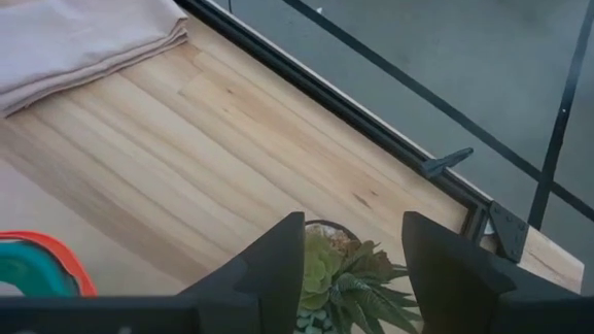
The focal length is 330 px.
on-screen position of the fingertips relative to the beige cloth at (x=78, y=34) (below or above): below
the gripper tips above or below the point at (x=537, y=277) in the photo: above
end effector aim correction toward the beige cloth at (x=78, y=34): 30.1cm left; 6.3cm up
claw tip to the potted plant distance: 18.5cm
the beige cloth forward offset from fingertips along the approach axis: 31.7cm
